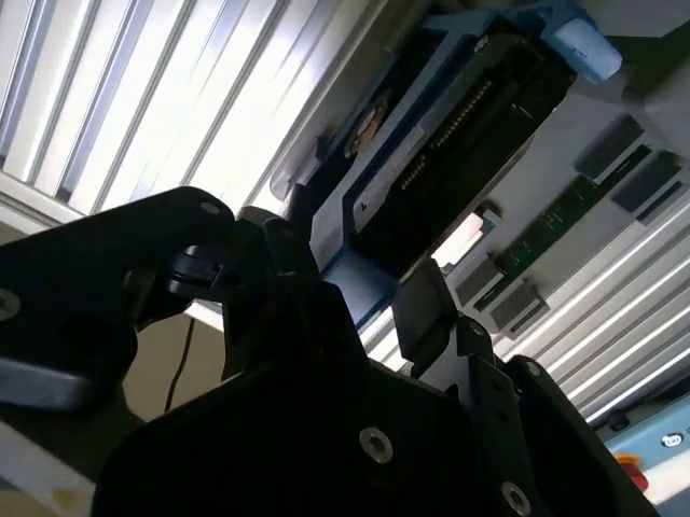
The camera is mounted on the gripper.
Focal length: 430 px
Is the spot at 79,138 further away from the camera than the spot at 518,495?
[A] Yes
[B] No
[A] Yes
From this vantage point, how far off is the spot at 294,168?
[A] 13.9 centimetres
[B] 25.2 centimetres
[B] 25.2 centimetres
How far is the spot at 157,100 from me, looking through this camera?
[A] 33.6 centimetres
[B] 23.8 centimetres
[B] 23.8 centimetres
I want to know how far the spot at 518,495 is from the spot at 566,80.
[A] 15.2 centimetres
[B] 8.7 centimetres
[B] 8.7 centimetres
